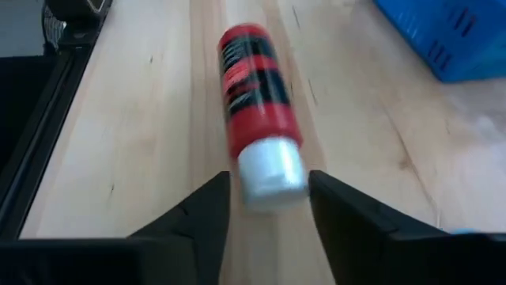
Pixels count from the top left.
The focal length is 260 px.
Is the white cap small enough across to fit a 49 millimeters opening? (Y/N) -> Y
